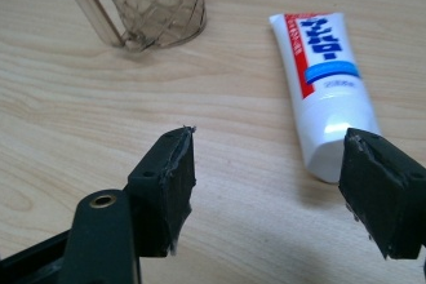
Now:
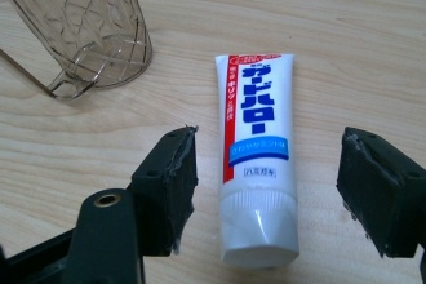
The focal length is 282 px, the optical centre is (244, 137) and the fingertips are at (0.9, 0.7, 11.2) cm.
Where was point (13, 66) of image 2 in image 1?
[99, 8]
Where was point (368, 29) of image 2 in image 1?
out of view
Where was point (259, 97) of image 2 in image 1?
[323, 38]
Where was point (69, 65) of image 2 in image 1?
[133, 25]
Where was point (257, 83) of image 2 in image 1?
[317, 29]
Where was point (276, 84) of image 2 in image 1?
[336, 29]
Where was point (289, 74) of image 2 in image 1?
[345, 25]
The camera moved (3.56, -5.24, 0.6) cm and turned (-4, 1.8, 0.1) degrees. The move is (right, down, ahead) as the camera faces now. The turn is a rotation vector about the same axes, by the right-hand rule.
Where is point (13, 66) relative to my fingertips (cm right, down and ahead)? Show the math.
In image 1: (99, 8)
Lens distortion: small
Corrected for the turn = (99, 8) rotated by (4, -1.8, -0.1) degrees = (82, -19)
Parallax in y = -19 - 66 = -85 px
Pixels from centre = -19 - 137 = -156 px
Depth = (focal length * move down - pixels from centre * move ahead) / parallax = (282 * (-5.24) - (-156) * 0.6) / (-85) = (-1477.68 - (-93.6)) / (-85) = -1384.08 / (-85) = 16.3 cm
Right of the camera ~ -13.5 cm
Down from the camera ~ -4.2 cm
From the fingertips = (right, down, depth) - fingertips = (-13.5, -4.2, 16.3) - (0.9, 0.7, 11.2) = (-14.4, -4.9, 5.1) cm
If I closed now, would that point be between the fingertips? no
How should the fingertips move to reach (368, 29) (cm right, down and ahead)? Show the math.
In image 1: out of view, so can't triangulate
Estimated depth ~ 24.9 cm
Right of the camera ~ 11.0 cm
Down from the camera ~ -9.7 cm
From the fingertips = (right, down, depth) - fingertips = (11.0, -9.7, 24.9) - (0.9, 0.7, 11.2) = (10.1, -10.4, 13.7) cm
If I closed now, would that point be between the fingertips? no
